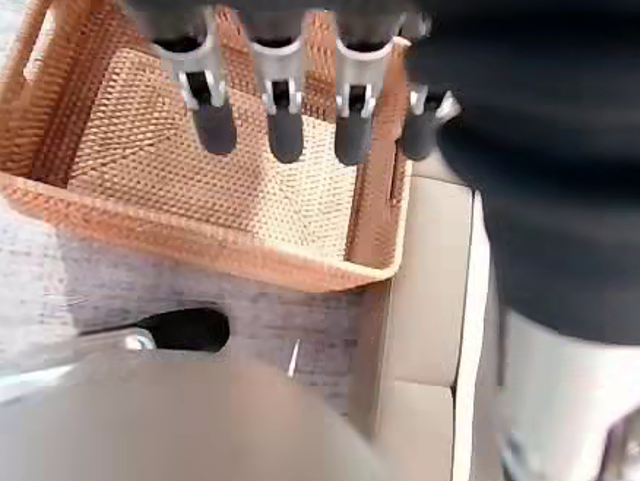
Given the spot at pixel x=281, y=148 and the spot at pixel x=461, y=258, return the one closer to the camera. The spot at pixel x=281, y=148.
Could you check which is nearer to the camera, the spot at pixel x=35, y=73 or the spot at pixel x=135, y=250? The spot at pixel x=35, y=73.
Depth check: is the spot at pixel x=458, y=424 in front of the spot at pixel x=409, y=65 from the camera's point of view? Write 1 for yes and 0 for no. 0
Camera distance of the spot at pixel x=235, y=243 in centimeters? Approx. 42.9 centimetres.
how far the spot at pixel x=35, y=73 from the spot at pixel x=135, y=250
Give it in centimeters. Approx. 22.3 centimetres.
Checking: how far is the spot at pixel x=409, y=65 from the spot at pixel x=281, y=148 in centimeters? Approx. 12.9 centimetres.
